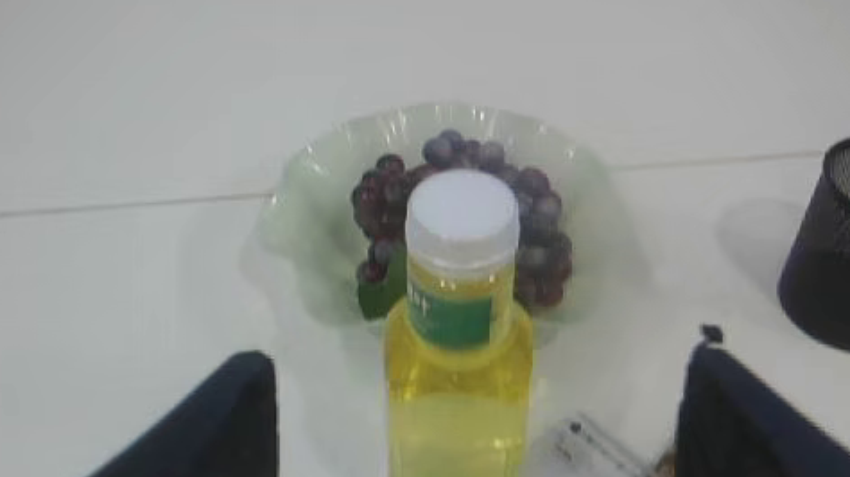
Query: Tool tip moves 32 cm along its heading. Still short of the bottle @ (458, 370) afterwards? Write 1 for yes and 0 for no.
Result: 0
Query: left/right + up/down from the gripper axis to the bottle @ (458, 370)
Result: 0.5 cm left, 11.6 cm down
